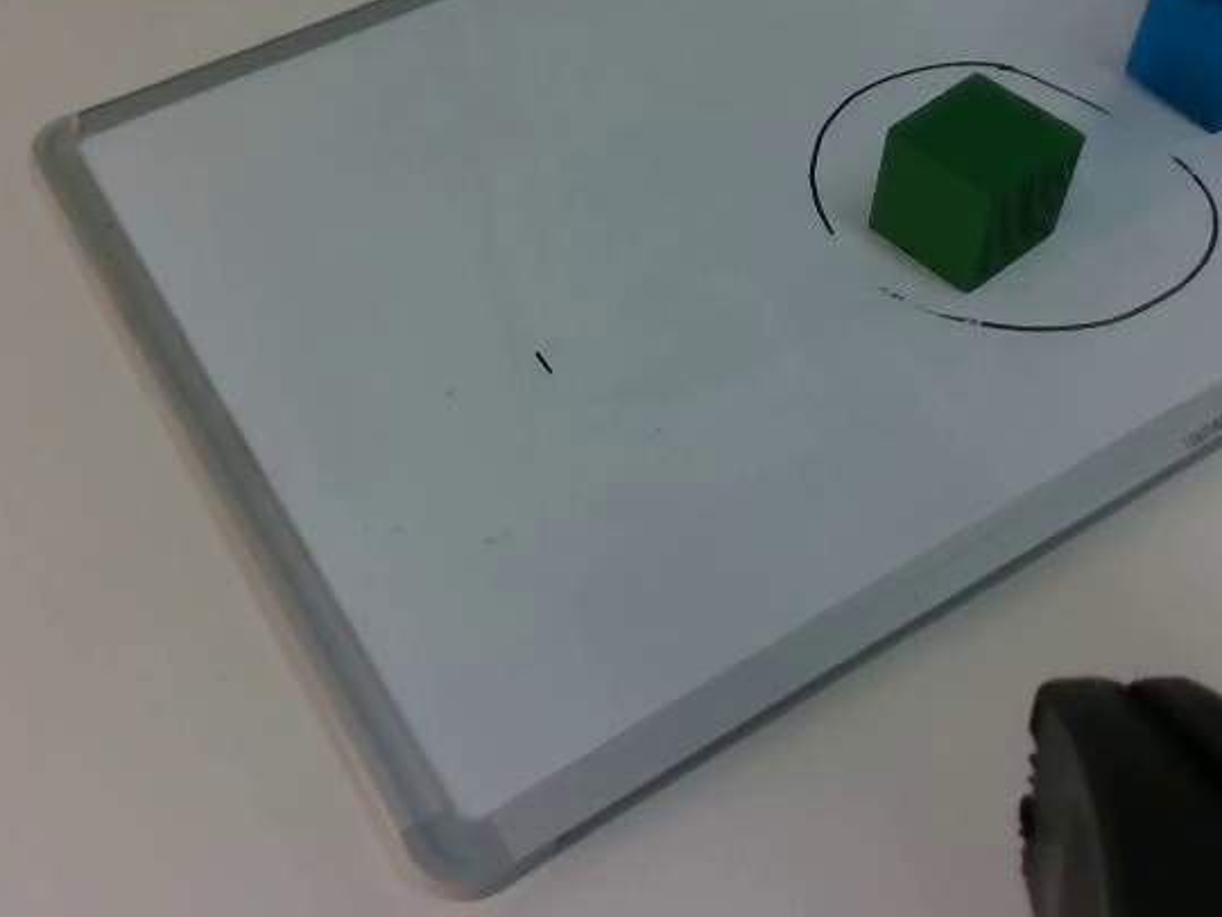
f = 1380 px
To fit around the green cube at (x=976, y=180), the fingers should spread 7.5 centimetres.
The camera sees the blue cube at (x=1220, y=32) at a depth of 54.4 centimetres.
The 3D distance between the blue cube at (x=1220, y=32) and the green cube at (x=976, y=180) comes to 14.4 centimetres.
